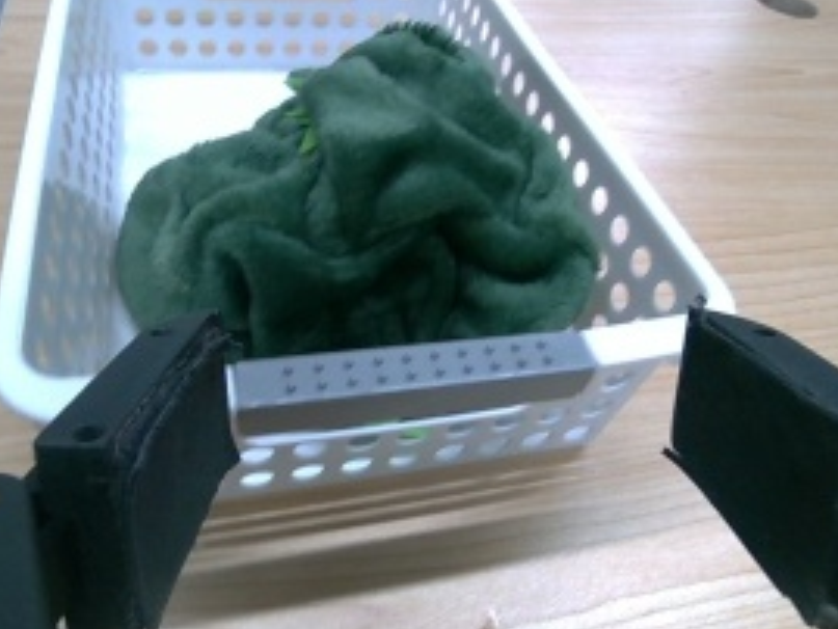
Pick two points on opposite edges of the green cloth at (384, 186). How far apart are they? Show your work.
True size ~ 15.4 cm
Edge pixels: (125, 212), (565, 168)
Size in pixels = sqrt((565 - 125)**2 + (212 - 168)**2) = 442 px
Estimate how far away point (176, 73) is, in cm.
33.8
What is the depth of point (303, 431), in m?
0.146
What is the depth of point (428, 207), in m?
0.186
